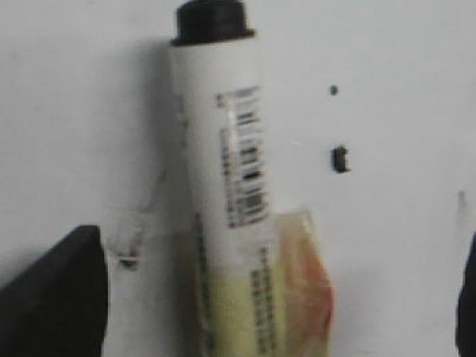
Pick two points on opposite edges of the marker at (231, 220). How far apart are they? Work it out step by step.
Real size ≈ 1.5 cm
Opposite edges: (193, 225), (272, 215)
Size in the image = √((272 − 193)² + (225 − 215)²) = 80 px
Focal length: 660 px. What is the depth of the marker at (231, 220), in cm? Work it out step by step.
Distance = focal length × real size ÷ size in the image = 660 × 1.5 ÷ 80 = 12.4 cm
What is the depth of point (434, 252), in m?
0.168
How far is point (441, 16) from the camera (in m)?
0.162
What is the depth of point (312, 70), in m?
0.153
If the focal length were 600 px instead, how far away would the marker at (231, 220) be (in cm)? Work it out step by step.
Distance = focal length × real size ÷ size in the image = 600 × 1.5 ÷ 80 = 11.2 cm
